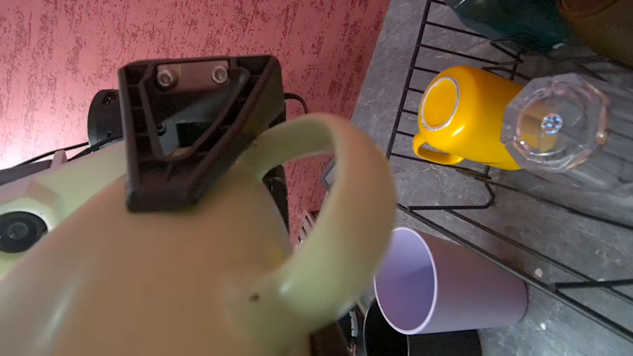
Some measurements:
If the camera were rotated 180 degrees about its viewing axis, would the yellow mug appear to the left of the gripper? -> Yes.
If the gripper's shell got scuffed by the yellow mug, which side, right or left in the camera's view, would the scuff most likely be on? -> Right.
